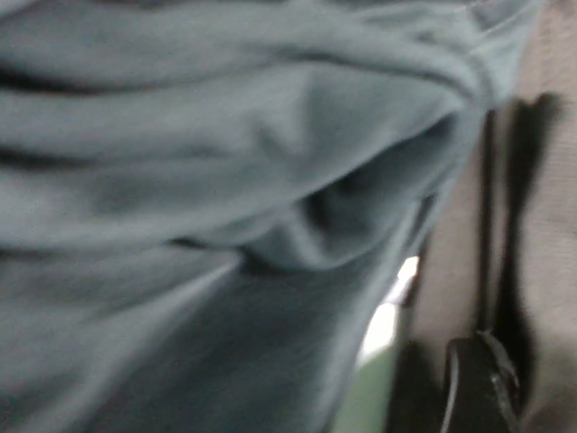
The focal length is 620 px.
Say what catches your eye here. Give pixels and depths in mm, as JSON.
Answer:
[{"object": "charcoal-grey garment", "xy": [116, 181], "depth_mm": 80}]

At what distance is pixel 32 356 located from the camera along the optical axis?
90 millimetres

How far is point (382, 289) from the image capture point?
0.105 metres

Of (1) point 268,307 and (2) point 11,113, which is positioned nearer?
(2) point 11,113

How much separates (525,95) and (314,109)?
80 mm

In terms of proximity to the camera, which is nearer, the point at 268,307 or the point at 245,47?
the point at 245,47

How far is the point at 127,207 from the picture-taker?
0.080 m

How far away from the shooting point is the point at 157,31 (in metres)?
0.073

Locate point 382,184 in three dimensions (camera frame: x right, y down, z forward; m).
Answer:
(0.014, -0.005, 0.093)

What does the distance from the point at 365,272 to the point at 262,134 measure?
3.3cm

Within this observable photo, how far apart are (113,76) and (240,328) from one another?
0.043 m

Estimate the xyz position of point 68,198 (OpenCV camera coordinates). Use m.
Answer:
(-0.026, -0.002, 0.078)

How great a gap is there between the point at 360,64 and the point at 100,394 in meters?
0.058

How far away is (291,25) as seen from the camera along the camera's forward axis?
0.076 meters

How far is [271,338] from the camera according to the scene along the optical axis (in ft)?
0.322

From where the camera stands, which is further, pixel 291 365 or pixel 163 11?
pixel 291 365

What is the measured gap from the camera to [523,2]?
0.105 m

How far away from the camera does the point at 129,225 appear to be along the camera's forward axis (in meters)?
0.080
